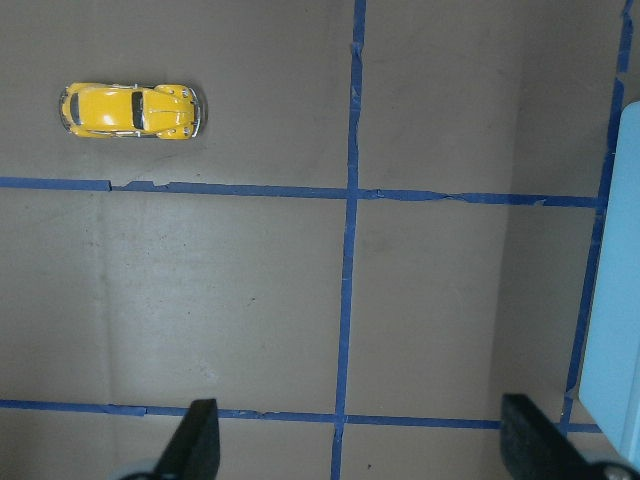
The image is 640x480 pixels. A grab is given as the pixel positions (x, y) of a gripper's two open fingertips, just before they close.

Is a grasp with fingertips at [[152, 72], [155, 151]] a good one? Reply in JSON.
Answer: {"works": true}

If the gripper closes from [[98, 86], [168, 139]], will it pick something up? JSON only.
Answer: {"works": false, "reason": "too_narrow"}

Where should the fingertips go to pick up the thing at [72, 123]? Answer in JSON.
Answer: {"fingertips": [[127, 75], [130, 147]]}

